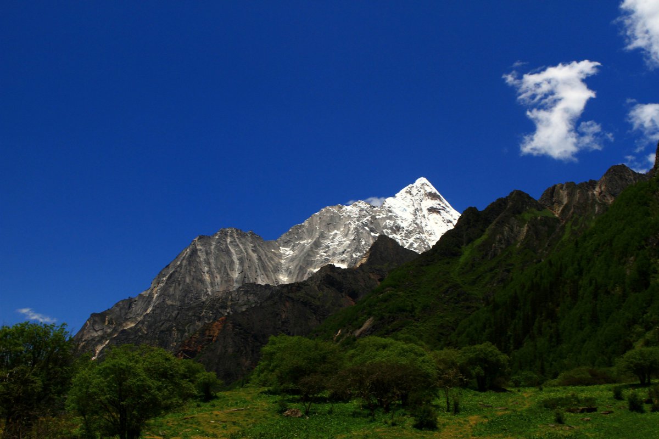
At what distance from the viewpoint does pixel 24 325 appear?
54.6 metres

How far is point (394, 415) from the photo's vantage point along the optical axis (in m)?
63.8

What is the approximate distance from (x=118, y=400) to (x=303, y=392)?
3097 cm

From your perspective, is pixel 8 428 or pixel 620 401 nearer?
pixel 8 428

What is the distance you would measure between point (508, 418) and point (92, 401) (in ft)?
134

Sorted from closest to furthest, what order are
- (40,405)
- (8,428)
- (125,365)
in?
(8,428)
(125,365)
(40,405)

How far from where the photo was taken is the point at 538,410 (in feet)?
198

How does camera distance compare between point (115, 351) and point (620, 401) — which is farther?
point (620, 401)

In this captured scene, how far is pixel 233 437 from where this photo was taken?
173 feet

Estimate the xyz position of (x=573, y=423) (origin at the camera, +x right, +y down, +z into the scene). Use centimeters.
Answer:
(2301, 1933, 5109)

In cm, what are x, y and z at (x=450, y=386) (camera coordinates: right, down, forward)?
(1768, 2453, 7931)

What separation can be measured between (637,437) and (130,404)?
41282mm

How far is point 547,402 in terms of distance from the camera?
62.3m

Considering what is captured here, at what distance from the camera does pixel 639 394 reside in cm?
6109

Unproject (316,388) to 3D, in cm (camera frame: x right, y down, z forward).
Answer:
(-173, 2172, 6956)

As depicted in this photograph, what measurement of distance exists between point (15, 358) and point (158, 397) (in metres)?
18.7

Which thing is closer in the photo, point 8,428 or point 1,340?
point 8,428

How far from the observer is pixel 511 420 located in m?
55.7

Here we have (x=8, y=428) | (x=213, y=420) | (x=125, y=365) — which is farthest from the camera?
(x=213, y=420)

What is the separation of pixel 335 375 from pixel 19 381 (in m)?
39.5

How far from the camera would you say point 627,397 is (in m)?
58.1

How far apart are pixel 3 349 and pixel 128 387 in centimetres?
1723

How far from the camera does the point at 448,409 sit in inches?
2549
